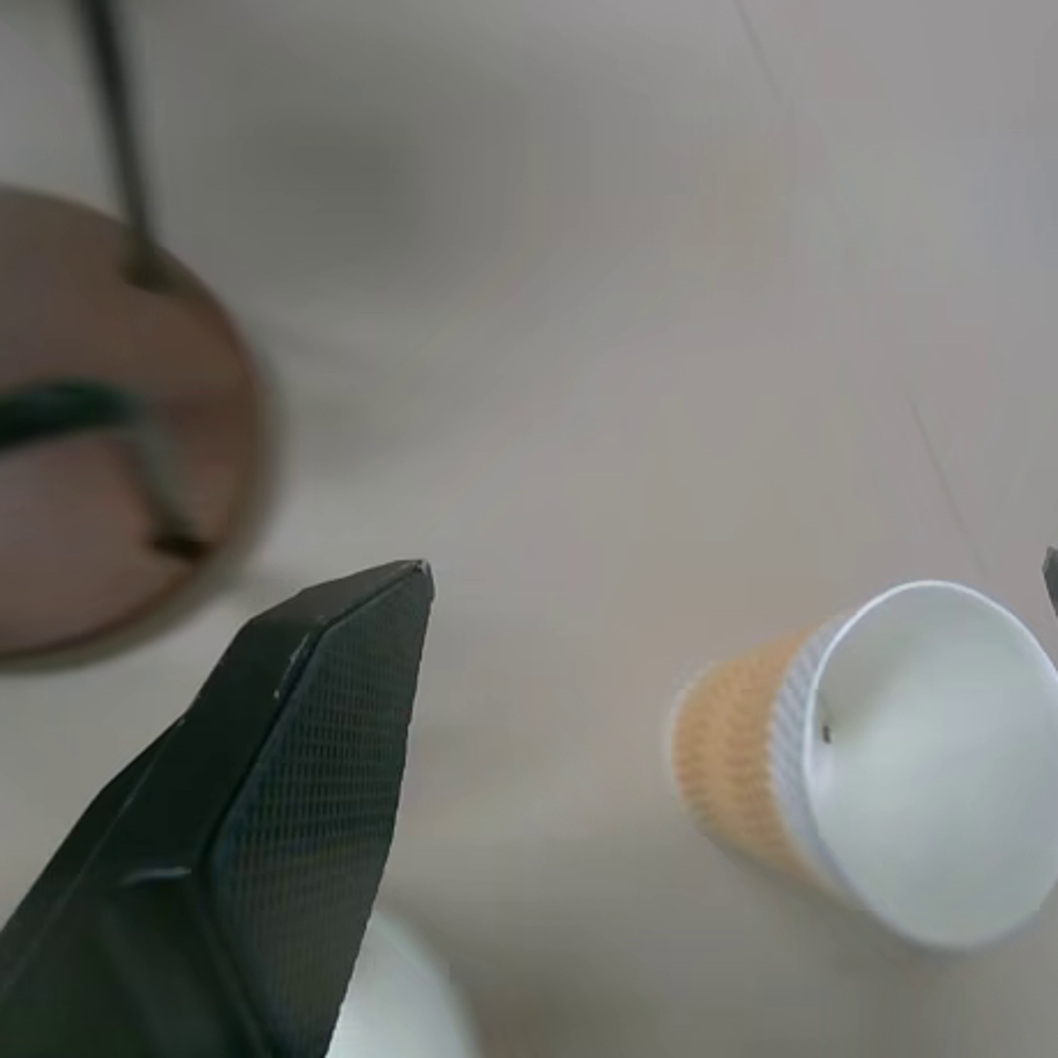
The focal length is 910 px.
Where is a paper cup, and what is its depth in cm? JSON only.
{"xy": [888, 752], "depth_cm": 25.0}
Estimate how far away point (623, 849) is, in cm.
25.1
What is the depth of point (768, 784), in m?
0.207
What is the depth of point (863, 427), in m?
0.321
